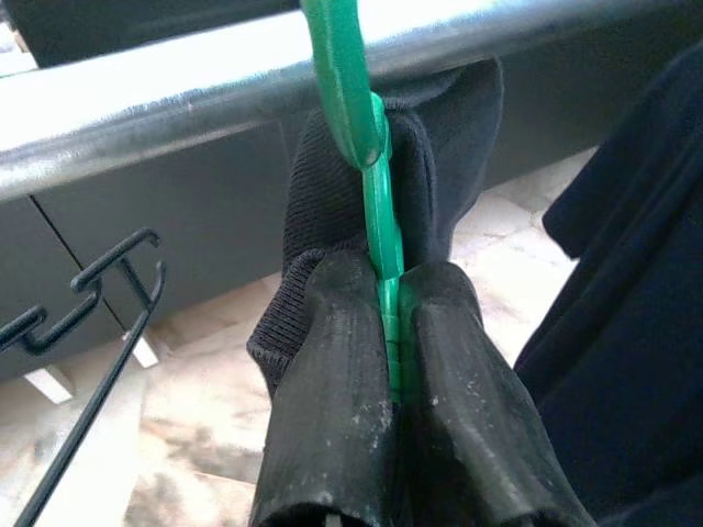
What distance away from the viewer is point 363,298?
0.077m

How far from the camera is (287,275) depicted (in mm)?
113

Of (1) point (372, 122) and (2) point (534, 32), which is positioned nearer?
(1) point (372, 122)

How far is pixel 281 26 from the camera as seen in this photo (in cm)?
8.7

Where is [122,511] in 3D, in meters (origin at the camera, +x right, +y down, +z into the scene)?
(-0.419, 0.446, 0.809)

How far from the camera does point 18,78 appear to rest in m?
0.082

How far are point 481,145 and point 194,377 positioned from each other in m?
0.991

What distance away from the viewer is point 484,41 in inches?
3.93

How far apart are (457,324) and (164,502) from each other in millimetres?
928

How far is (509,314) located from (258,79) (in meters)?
1.048

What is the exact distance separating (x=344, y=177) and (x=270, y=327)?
0.133 ft

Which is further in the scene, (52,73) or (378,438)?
(52,73)

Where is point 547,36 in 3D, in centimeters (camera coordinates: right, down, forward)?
(4.7, -5.5, 10.6)

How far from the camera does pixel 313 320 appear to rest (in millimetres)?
73

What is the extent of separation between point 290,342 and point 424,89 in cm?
6.7

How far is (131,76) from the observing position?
0.279ft

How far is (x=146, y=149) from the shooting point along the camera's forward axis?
92 millimetres

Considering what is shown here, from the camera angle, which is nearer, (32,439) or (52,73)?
(52,73)

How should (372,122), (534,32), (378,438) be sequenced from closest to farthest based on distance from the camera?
(378,438)
(372,122)
(534,32)

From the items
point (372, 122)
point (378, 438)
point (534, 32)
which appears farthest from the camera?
point (534, 32)

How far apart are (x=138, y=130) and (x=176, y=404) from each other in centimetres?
98.1

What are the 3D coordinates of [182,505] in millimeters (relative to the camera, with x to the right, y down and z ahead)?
(-308, 435, 807)

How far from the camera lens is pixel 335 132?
8.3 centimetres
